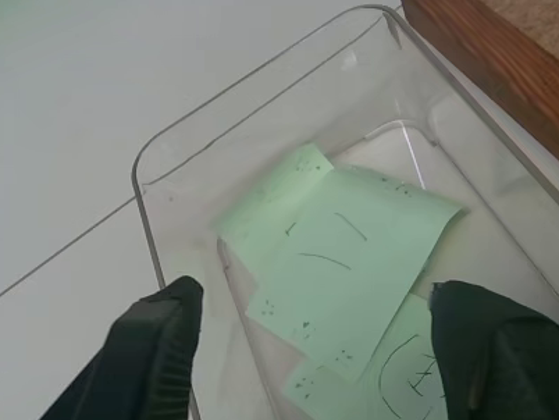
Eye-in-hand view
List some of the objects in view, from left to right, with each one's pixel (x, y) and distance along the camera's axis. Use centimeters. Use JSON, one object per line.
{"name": "green sticky note", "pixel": [256, 227], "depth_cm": 21.2}
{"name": "green sticky note", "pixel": [362, 238], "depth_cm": 18.8}

